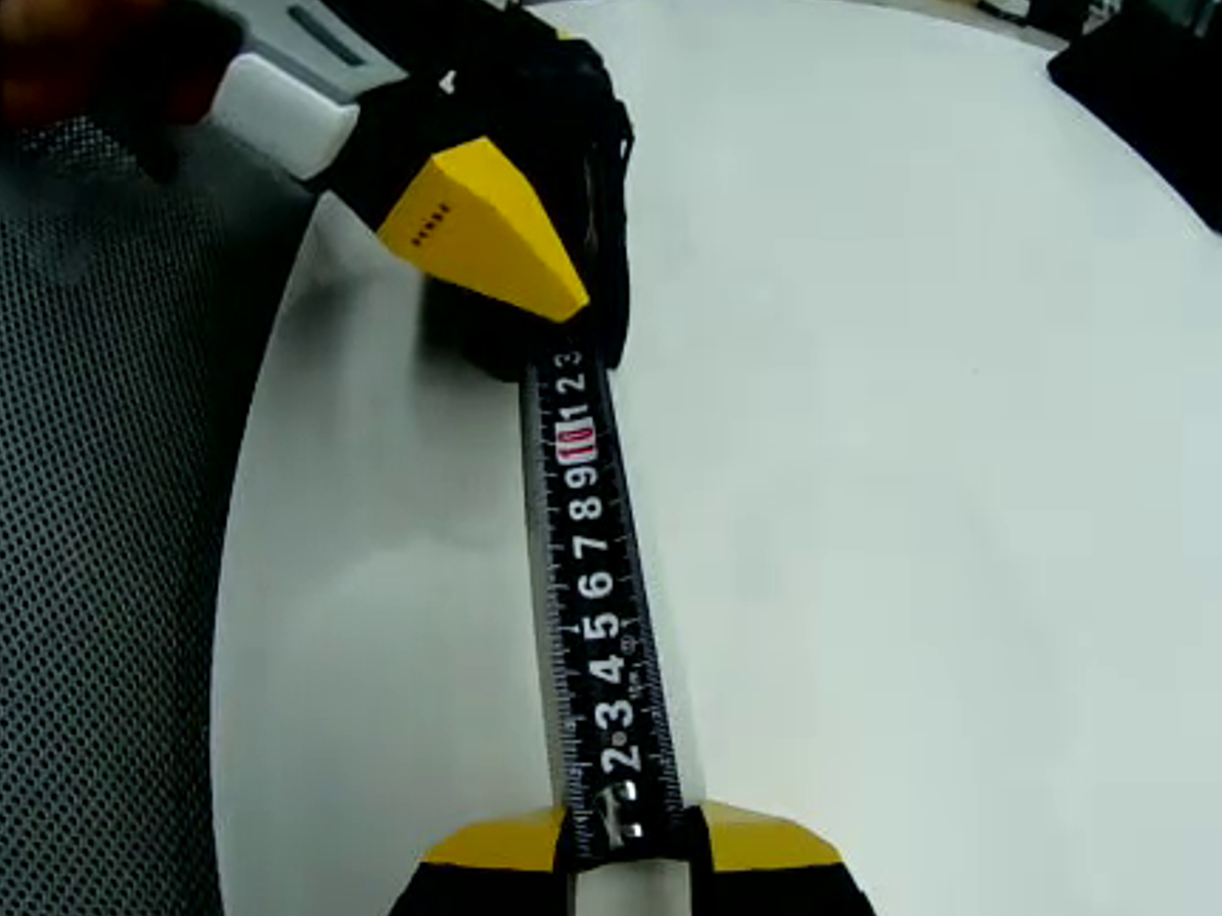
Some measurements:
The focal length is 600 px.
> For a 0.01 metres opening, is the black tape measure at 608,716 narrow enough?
No
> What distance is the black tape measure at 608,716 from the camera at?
125 millimetres
